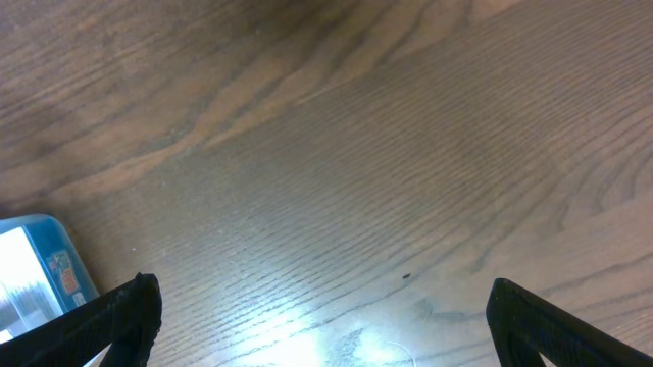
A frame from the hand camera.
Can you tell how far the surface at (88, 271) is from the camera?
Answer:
Somewhere near 0.251 meters.
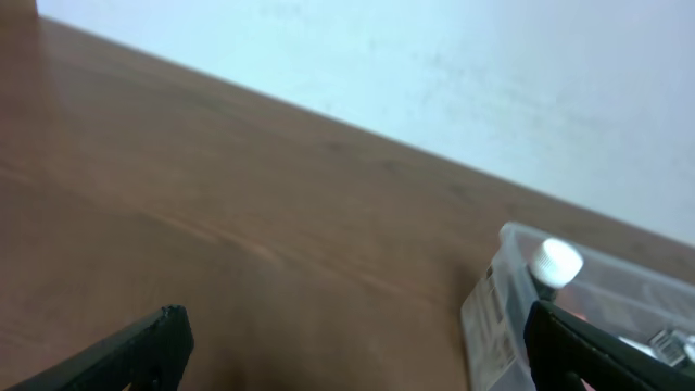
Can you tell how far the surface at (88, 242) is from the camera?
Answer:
Somewhere near 0.271 meters.
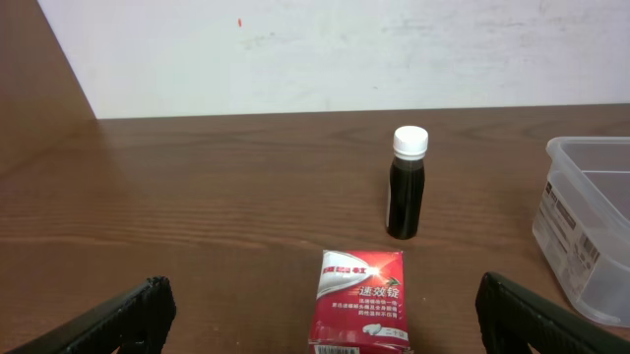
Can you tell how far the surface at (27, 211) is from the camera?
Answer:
Somewhere near 0.409 meters.
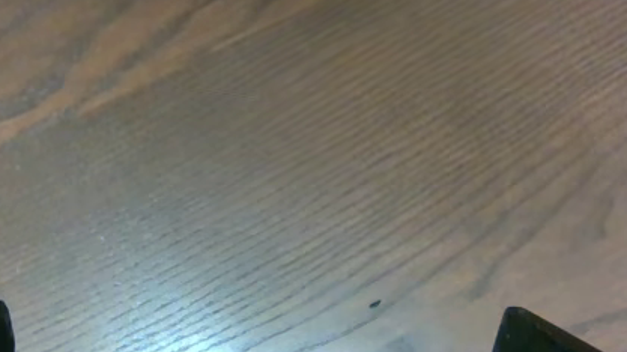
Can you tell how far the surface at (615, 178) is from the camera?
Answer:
Somewhere near 0.285 meters.
